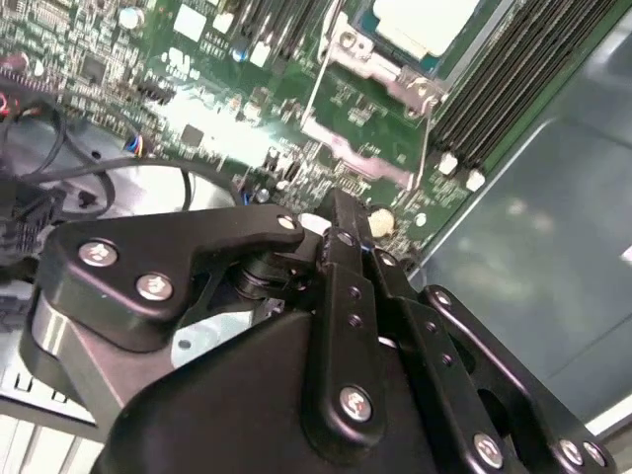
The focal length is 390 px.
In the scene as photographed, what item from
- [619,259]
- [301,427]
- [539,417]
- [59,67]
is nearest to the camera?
[301,427]

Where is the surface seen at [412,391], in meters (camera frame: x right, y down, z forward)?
(0.020, 0.033, 0.082)

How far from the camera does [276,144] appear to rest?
229 mm

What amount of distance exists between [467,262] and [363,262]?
0.119 metres

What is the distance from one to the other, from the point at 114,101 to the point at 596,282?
0.248 m

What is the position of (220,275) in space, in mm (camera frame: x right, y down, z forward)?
(-24, 10, 99)

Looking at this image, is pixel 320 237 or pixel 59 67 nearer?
pixel 320 237

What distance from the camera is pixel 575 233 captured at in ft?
0.555

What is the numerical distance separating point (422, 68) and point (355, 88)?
0.117 feet

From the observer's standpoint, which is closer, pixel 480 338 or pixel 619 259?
pixel 480 338

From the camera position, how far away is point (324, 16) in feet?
0.639

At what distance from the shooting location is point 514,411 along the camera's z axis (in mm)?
93

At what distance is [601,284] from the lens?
148mm

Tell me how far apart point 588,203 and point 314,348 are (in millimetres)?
157

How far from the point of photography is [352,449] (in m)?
0.058

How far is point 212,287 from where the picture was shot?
99 mm

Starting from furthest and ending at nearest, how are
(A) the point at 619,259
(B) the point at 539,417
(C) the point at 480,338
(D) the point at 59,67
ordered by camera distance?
(D) the point at 59,67
(A) the point at 619,259
(C) the point at 480,338
(B) the point at 539,417

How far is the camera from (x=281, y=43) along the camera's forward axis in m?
0.198

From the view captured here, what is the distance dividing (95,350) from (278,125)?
178 mm

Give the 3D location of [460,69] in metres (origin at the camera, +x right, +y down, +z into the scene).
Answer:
(0.078, -0.088, 0.207)

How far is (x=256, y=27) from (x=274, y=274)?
142 millimetres

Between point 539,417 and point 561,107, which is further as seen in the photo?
point 561,107

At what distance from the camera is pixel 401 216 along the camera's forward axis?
0.255 m
